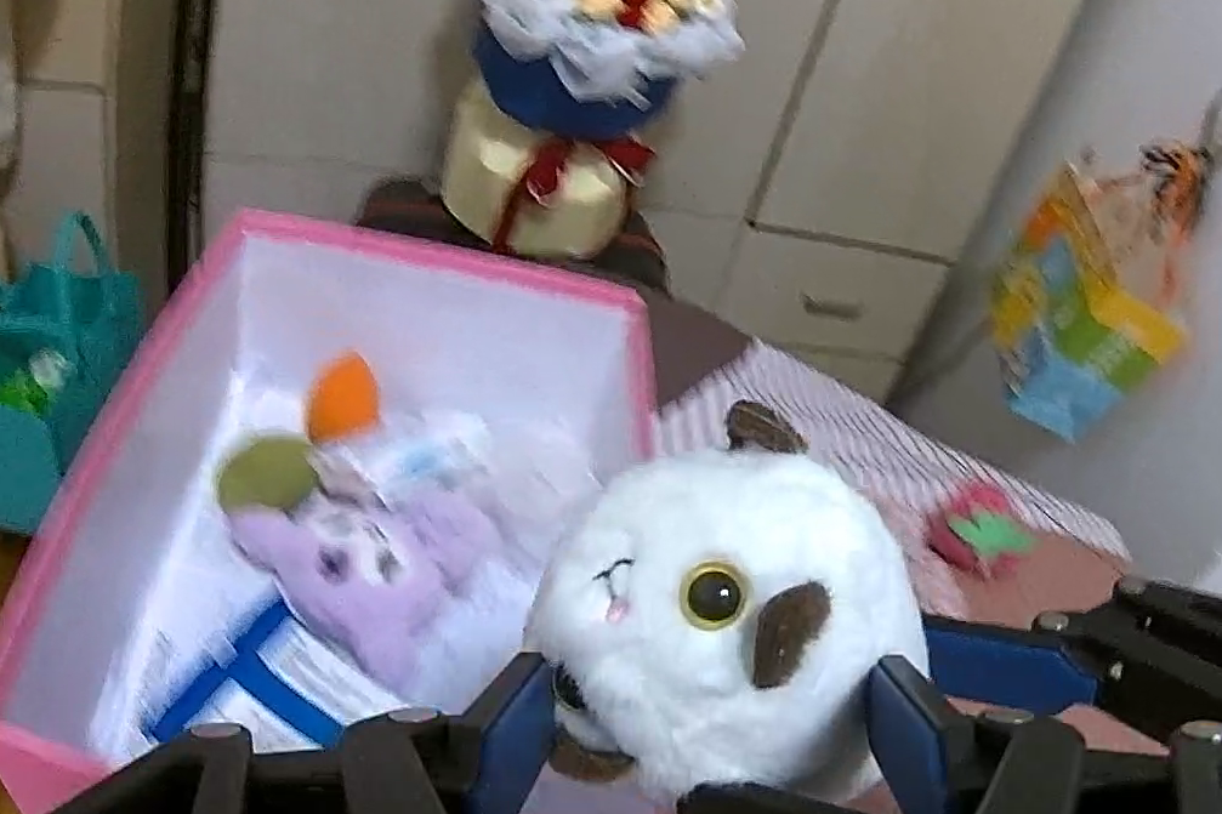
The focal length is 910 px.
[request] If the round white plush cat were nudged slightly to the left from the camera's view, would the round white plush cat and the purple plush end up closer together or further apart?
[reply] Closer together
[request] Reading the image from its right edge, does the round white plush cat come later than the purple plush?
[reply] No
[request] In 'the round white plush cat is ___ the camera than the purple plush', which phrase, closer to or farther from, would make the sentence wrong?
[reply] Farther from
[request] Does reaching the purple plush with the camera take a longer move than reaching the round white plush cat?
[reply] Yes
